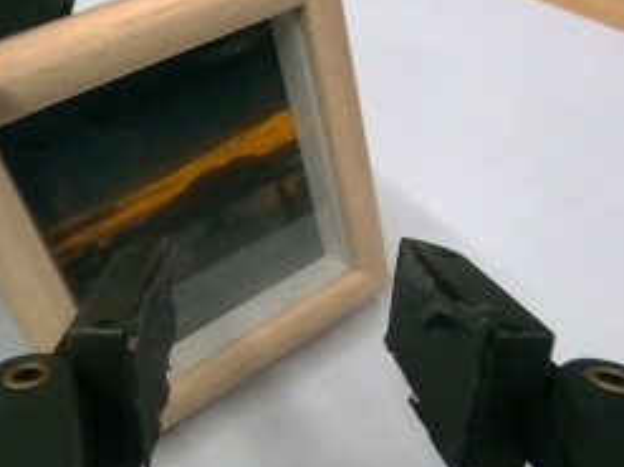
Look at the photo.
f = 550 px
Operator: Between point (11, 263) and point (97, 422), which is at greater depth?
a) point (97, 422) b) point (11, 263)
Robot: b
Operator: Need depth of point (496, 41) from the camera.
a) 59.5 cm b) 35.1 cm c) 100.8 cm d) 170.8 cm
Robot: b
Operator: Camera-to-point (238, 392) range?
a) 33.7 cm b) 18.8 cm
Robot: b
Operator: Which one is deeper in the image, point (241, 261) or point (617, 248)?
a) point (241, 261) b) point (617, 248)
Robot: b
